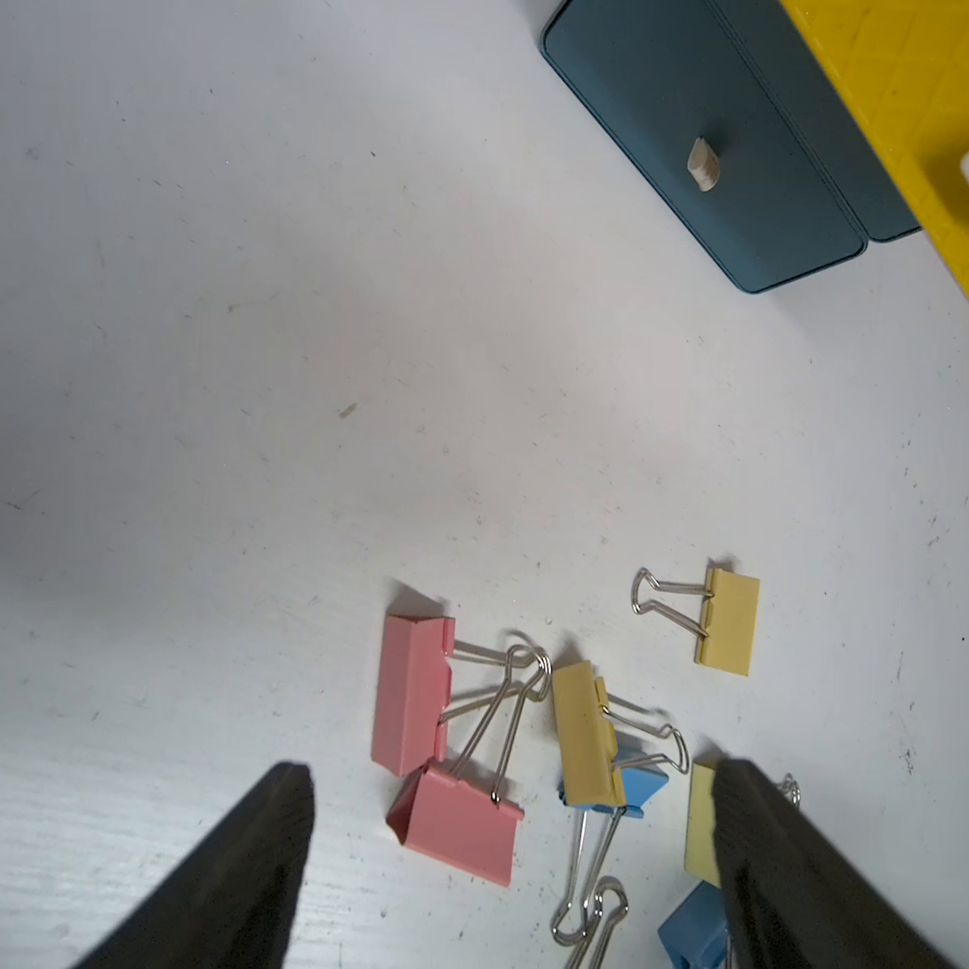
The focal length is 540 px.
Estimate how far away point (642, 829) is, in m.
0.27
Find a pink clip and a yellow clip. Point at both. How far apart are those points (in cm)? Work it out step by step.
Pink clip: at (419, 640), depth ≈ 20.5 cm
Yellow clip: at (731, 593), depth ≈ 30.8 cm
Offset across the image ≈ 15.8 cm
Depth offset = 30.8 - 20.5 = 10.3 cm
Straight-line distance = √(offset across the image² + depth offset²) = √(15.8² + 10.3²) = 18.9 cm
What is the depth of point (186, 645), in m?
0.18
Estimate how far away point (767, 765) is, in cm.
33.1
